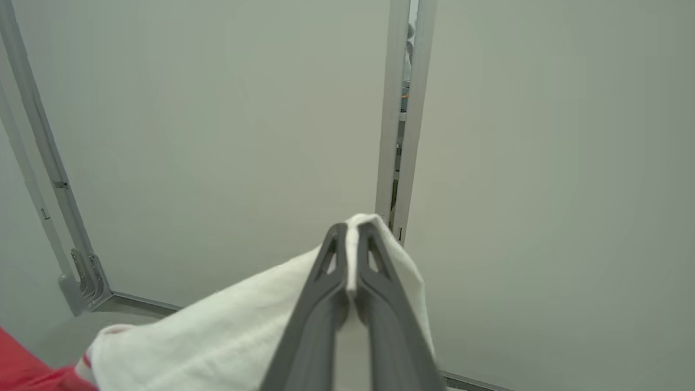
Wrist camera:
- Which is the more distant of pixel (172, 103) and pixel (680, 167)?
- The more distant is pixel (172, 103).
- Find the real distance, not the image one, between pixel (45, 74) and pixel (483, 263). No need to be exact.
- Close to 1.21 meters.
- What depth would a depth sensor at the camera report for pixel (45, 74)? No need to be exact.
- 0.80 meters, roughly.
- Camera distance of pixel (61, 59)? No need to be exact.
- 0.78 meters from the camera.
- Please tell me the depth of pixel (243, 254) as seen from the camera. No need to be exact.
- Approximately 0.89 meters.
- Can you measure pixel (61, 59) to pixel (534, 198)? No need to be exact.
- Close to 1.17 meters.
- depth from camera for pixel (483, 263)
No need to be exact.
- Pixel (483, 263) sits about 0.75 meters away.
